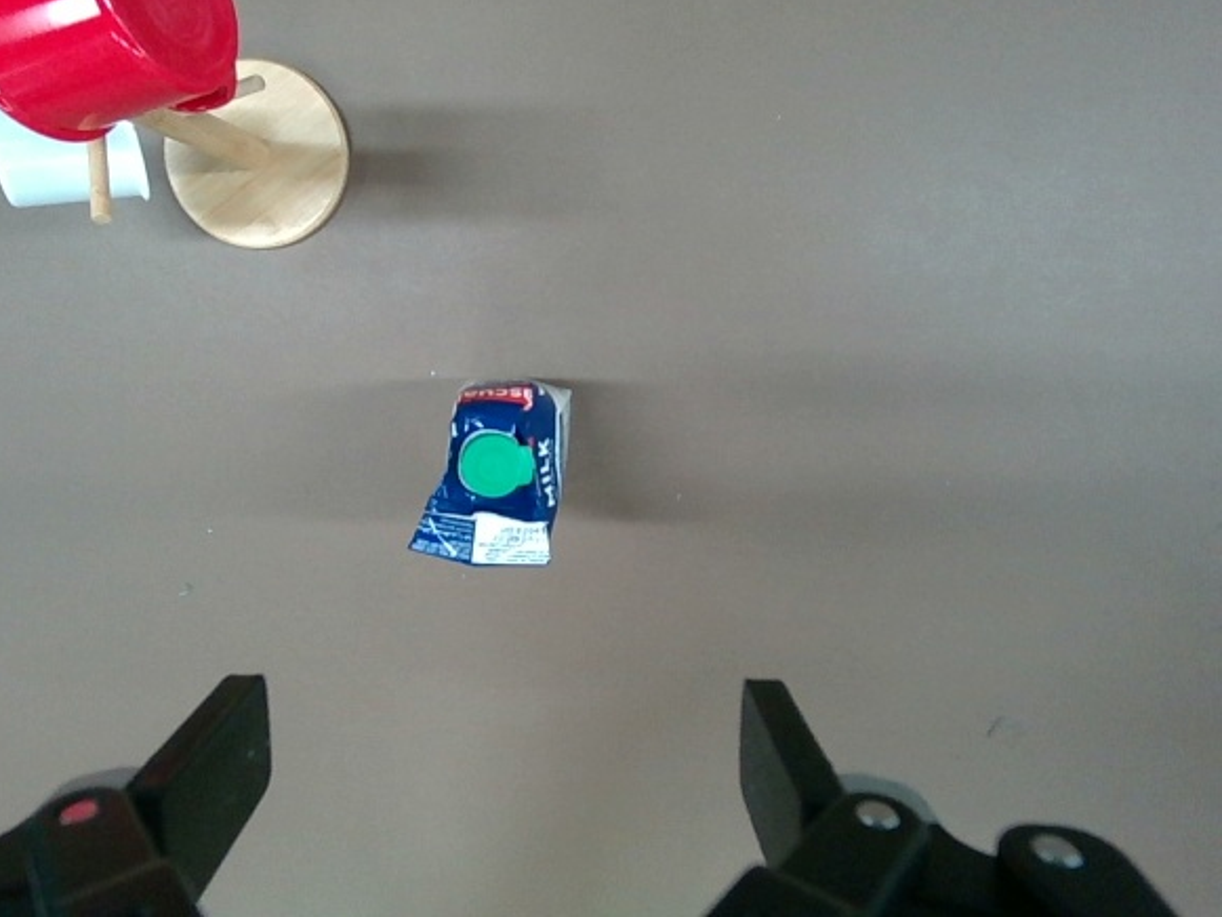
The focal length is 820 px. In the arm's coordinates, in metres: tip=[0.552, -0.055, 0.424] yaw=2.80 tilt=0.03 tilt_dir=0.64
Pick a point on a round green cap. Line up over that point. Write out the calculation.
Round green cap: pixel (495, 463)
Where the gripper would land: (544, 487)
Error right in the image ≈ -0.023 m
Error up in the image ≈ 0.015 m
Image right, in the arm's axes = (cos(yaw), sin(yaw)) = (cos(2.80), sin(2.80)) = (-0.942, 0.335)
Image up, in the arm's axes = (-sin(yaw), cos(yaw)) = (-0.335, -0.942)
Move = error right × image right + error up × image up = -0.023 × (-0.942, 0.335) + 0.015 × (-0.335, -0.942) = (0.017, -0.022) m
Goal = tip + move = (0.552, -0.055) + (0.017, -0.022) = (0.569, -0.077) m
Length of the move = √(0.017² + (-0.022)²) = 0.028 m
Lined up before the move (within 0.02 m)? 0.028 ≥ 0.02, so no
